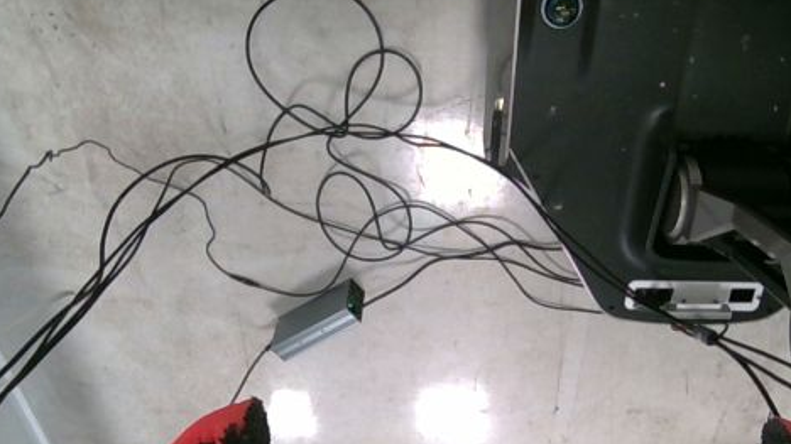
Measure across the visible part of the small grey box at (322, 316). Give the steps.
True size ≈ 21.1 cm
Edge pixels: (273, 343), (362, 295)
Apparent size = √((362 - 273)² + (343 - 295)²) = 101 px
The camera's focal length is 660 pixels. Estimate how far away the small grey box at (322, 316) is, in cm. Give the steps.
Depth = focal length × true size / apparent size = 660 × 21.1 / 101 = 137.9 cm
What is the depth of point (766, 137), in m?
0.897
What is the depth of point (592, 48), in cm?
82.4
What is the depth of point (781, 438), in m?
0.093
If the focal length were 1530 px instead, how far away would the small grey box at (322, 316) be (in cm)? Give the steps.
Depth = focal length × true size / apparent size = 1530 × 21.1 / 101 = 319.6 cm
